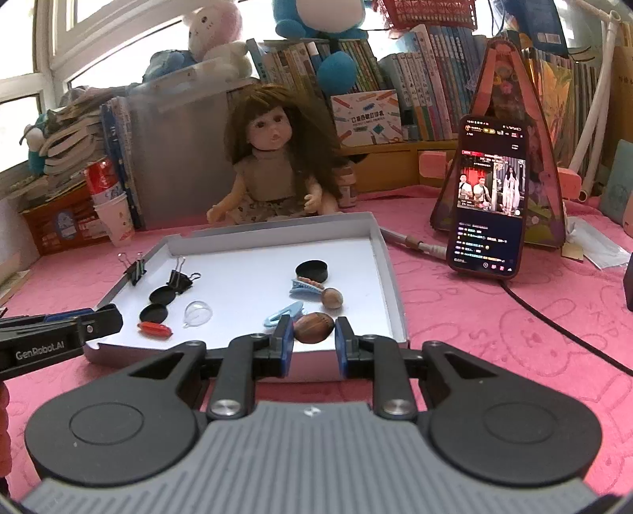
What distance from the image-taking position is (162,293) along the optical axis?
0.31 meters

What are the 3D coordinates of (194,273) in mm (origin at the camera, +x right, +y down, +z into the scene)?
(-149, 26, 350)

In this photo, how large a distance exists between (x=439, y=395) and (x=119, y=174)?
0.64m

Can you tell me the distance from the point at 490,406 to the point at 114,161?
0.67 meters

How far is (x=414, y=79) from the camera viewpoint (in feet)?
1.41

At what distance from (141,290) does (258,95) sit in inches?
11.98

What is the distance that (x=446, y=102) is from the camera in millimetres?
458

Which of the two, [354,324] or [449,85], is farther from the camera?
[449,85]

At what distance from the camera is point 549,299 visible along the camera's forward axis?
21.3 cm

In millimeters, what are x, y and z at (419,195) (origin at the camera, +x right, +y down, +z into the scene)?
(183, -100, 483)

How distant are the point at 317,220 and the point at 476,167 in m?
0.20

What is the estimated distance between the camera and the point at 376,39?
0.49m

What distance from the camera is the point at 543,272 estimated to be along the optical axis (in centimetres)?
24.8

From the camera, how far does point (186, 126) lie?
1.608ft

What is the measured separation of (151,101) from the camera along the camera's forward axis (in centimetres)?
46.7

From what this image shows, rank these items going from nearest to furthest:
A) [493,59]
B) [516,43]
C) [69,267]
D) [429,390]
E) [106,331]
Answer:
[429,390], [106,331], [493,59], [516,43], [69,267]

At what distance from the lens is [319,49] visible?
1.519ft

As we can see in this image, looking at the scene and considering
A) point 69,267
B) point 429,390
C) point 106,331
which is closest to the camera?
point 429,390

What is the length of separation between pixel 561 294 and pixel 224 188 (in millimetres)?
541

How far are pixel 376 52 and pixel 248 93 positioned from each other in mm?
287

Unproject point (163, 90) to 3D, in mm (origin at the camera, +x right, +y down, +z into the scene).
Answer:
(-292, -318, 461)

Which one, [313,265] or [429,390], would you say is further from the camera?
[313,265]
